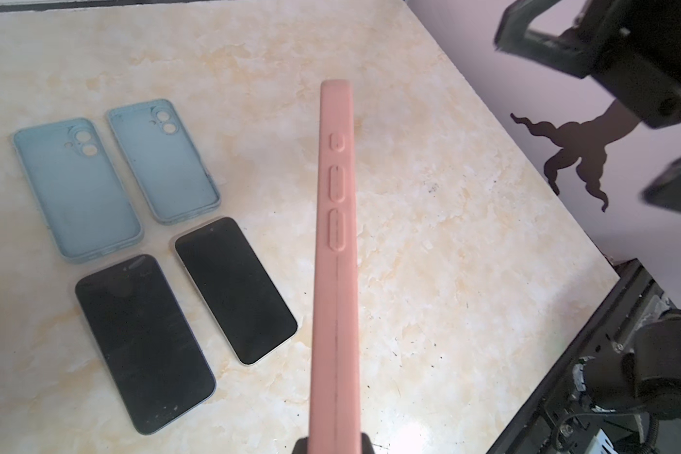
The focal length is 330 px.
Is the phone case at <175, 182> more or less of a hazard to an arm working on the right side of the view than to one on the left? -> Less.
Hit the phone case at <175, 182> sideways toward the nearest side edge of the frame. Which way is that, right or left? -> Left.
